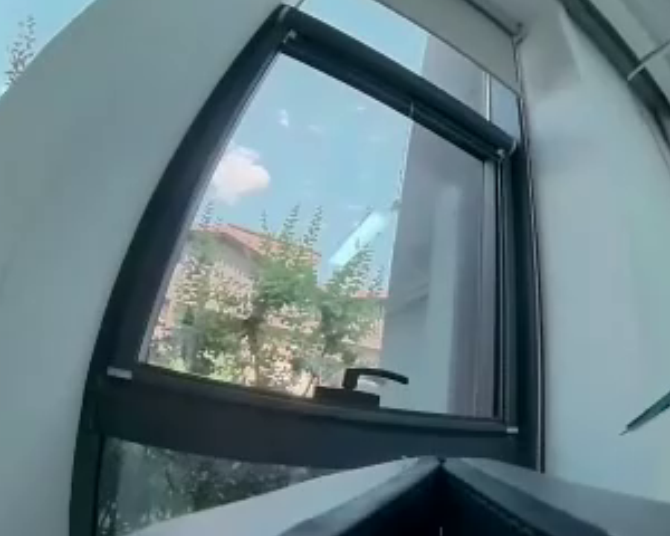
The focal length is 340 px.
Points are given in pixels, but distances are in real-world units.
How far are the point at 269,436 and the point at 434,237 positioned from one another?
0.592m

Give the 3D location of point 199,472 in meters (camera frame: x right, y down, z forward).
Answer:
(-0.215, 0.293, 0.459)

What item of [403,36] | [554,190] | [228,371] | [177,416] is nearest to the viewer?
[177,416]

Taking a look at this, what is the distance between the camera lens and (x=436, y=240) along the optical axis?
81.8 cm

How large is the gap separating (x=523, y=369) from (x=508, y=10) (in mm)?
1360

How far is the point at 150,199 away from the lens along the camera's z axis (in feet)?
1.537

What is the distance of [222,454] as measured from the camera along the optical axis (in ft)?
1.421

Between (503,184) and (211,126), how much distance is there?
0.704 meters

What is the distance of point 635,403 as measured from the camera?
38.8cm

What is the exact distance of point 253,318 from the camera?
612 millimetres

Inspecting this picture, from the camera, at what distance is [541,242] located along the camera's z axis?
28.31 inches

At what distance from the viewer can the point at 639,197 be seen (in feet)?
2.053

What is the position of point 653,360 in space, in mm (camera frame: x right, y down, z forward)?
(572, 167, 424)

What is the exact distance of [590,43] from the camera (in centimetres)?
102.1

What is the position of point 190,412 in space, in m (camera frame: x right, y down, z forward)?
(-0.198, 0.185, 0.431)

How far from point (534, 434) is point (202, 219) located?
0.758m

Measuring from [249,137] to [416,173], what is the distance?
1.382 ft

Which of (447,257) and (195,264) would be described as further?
(447,257)

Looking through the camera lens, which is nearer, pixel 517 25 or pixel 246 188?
pixel 246 188

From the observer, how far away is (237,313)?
0.605 metres

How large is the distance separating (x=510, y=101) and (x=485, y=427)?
1.004 meters

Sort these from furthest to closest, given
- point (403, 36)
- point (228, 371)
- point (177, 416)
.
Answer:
point (403, 36)
point (228, 371)
point (177, 416)
